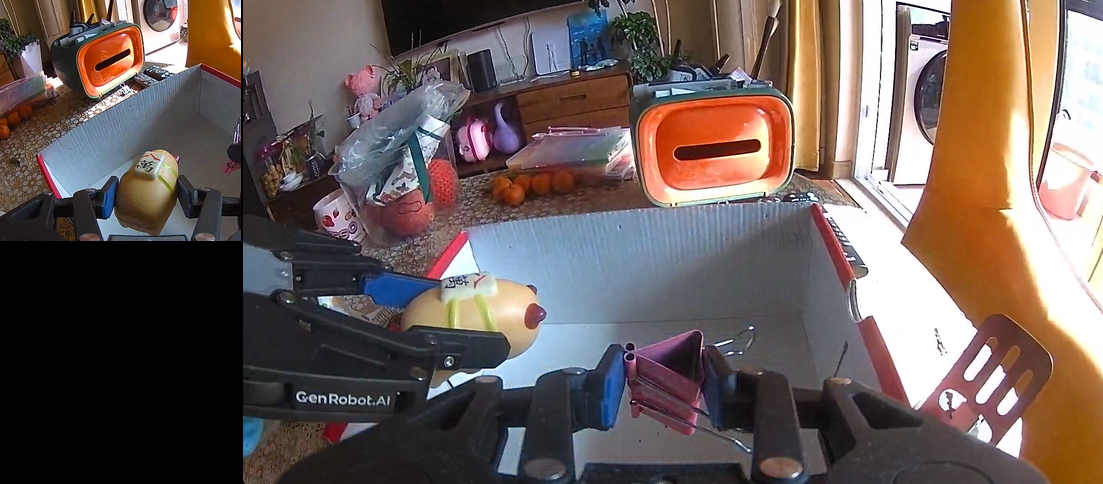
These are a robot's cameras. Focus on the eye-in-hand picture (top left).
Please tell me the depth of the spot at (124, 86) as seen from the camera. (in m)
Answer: 0.48
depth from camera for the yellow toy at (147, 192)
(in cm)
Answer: 12
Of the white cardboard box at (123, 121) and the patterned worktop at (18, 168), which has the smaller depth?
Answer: white cardboard box
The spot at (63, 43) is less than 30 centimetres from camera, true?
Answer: No
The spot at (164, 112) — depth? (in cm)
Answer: 30
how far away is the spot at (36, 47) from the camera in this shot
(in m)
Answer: 1.52
